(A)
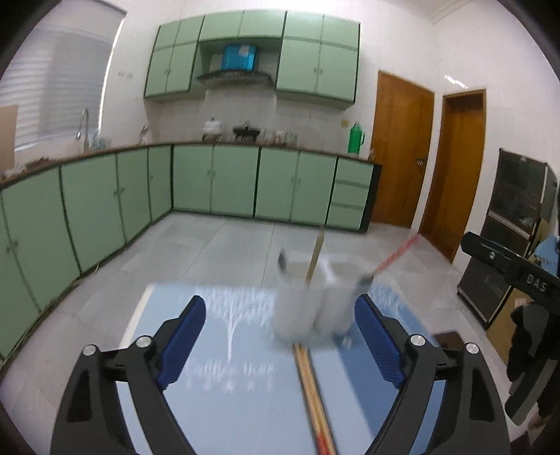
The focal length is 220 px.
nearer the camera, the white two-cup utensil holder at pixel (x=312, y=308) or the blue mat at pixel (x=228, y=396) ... the blue mat
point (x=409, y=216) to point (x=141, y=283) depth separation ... 1.56 m
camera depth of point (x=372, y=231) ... 2.38 m
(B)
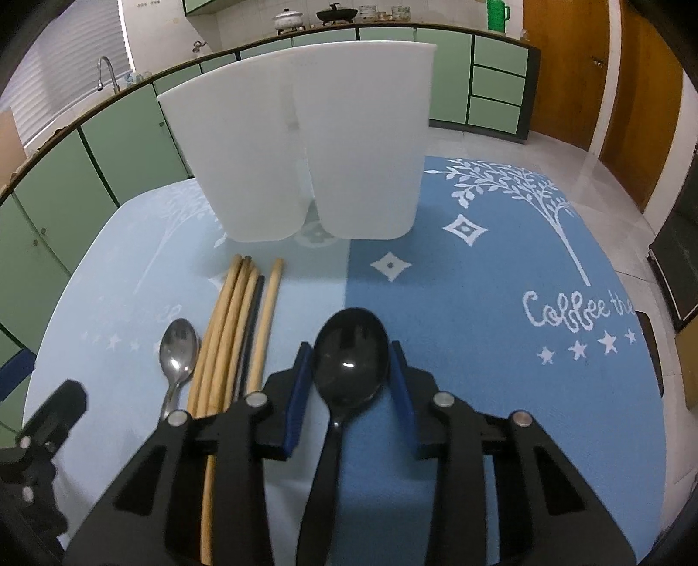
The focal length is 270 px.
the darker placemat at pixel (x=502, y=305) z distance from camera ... 0.14 m
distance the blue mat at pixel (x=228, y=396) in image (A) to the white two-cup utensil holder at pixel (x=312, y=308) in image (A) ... 0.18 m
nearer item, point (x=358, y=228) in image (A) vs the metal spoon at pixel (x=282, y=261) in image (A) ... the metal spoon at pixel (x=282, y=261) in image (A)
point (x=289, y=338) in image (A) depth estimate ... 0.34 m
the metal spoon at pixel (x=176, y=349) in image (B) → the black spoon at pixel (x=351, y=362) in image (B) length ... 0.10 m
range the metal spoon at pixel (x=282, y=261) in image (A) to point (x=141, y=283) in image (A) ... 1.19 m
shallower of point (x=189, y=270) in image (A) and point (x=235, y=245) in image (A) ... point (x=189, y=270) in image (A)
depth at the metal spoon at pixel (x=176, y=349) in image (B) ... 0.13 m
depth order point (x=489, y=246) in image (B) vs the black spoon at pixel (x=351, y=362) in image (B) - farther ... point (x=489, y=246) in image (B)
